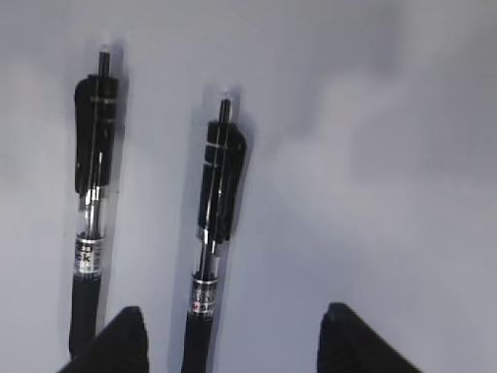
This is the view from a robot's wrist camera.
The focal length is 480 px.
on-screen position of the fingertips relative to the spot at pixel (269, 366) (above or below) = above
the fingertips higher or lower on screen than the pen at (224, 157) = lower
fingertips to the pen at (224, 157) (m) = 0.08
